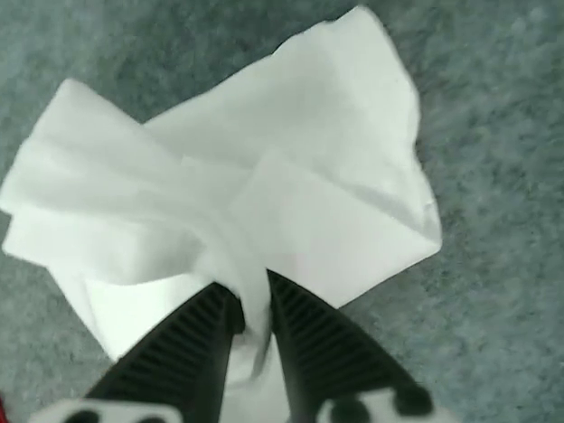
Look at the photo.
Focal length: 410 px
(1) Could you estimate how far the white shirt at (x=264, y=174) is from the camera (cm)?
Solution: 17 centimeters
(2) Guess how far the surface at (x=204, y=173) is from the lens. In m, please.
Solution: 0.17 meters
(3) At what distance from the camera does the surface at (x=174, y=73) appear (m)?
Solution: 0.20 meters
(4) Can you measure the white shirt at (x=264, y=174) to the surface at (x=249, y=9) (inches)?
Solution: 3 inches
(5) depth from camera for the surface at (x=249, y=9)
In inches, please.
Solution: 8 inches
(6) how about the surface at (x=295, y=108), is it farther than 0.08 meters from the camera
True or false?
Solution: true
